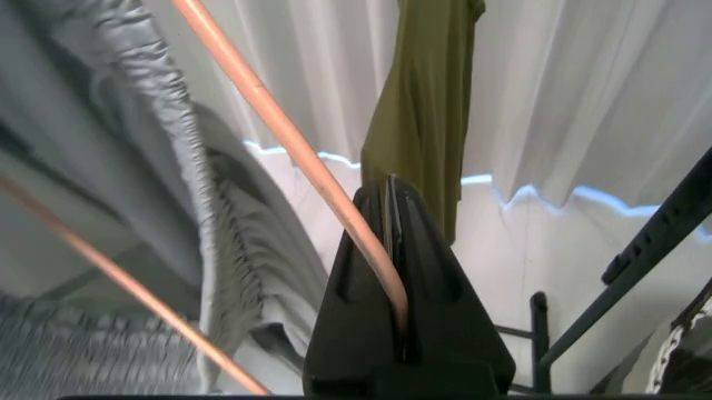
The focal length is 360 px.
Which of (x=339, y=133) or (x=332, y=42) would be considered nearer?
(x=332, y=42)

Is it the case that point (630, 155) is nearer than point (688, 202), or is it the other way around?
point (688, 202)

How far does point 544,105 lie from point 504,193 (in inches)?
15.58

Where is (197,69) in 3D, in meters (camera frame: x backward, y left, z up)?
(-1.375, 0.598, 0.512)

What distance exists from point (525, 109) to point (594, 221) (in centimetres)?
51.3

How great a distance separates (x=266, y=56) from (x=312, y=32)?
0.18 m

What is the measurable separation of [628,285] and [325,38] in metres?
1.00

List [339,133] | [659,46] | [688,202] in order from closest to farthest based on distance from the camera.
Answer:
[688,202], [659,46], [339,133]

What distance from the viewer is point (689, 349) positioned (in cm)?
76.7

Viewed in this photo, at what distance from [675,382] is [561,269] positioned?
367 millimetres

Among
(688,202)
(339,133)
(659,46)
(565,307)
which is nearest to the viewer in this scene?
(688,202)

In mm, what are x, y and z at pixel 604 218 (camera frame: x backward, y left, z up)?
(-1208, -864, -58)

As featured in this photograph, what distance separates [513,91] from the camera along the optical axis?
99.8 cm

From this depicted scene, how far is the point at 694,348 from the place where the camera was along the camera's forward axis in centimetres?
77.0

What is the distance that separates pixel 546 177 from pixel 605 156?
174 mm

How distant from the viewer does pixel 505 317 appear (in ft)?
3.37

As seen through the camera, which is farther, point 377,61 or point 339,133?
point 339,133

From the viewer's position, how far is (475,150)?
4.174 feet

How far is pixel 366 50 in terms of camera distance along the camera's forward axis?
1111mm

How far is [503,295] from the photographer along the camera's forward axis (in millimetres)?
1073

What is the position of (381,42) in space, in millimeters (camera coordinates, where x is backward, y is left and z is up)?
(-1073, -87, 479)

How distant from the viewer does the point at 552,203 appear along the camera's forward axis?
124.7 centimetres

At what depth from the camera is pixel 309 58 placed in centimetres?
120.2
